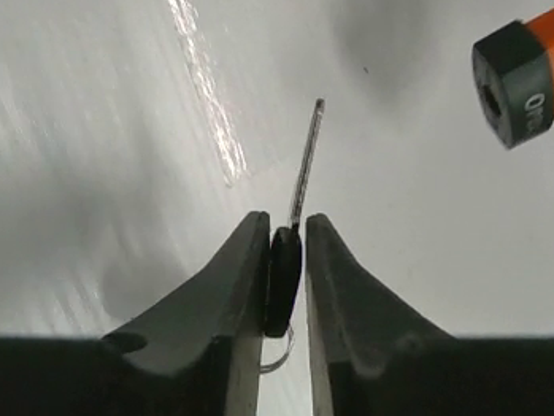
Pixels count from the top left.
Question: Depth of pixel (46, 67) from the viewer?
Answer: 15.4 cm

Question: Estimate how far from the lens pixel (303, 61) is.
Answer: 20.4 cm

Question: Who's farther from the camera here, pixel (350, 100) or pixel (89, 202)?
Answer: pixel (350, 100)

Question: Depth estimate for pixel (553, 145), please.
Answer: 31.6 cm

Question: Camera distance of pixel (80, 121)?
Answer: 16.2 cm

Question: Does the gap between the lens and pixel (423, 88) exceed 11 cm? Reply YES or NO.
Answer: YES

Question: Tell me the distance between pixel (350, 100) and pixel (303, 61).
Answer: 2.6 cm

